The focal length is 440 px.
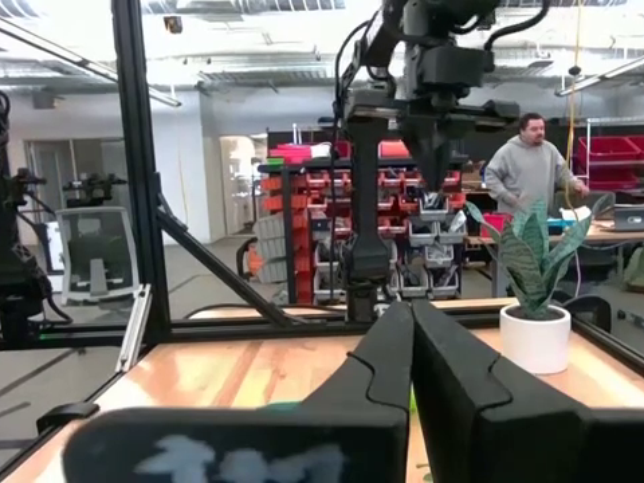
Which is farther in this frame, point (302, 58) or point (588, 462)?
point (302, 58)

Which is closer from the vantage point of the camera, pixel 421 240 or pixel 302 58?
pixel 421 240

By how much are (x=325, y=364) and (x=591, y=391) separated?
1.170ft

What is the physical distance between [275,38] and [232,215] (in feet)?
6.402

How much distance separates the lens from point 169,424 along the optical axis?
0.121ft

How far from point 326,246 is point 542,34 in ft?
11.002

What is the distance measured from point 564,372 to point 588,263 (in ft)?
8.624

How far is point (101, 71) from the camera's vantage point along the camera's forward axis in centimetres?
479.3

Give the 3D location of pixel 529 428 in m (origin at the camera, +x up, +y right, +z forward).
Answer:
(-0.019, 0.021, 0.043)

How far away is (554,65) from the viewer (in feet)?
14.406

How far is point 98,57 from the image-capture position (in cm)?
473.1

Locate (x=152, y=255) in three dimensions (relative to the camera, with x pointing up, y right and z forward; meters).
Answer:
(-0.023, -0.279, 0.755)

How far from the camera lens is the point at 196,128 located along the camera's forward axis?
16.294ft

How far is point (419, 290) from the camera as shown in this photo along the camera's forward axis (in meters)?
2.243

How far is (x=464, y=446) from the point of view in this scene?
6.2cm

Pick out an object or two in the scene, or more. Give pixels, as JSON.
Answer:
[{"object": "person", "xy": [533, 164]}]

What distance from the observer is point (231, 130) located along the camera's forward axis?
504.7cm

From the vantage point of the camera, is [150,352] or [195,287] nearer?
[150,352]
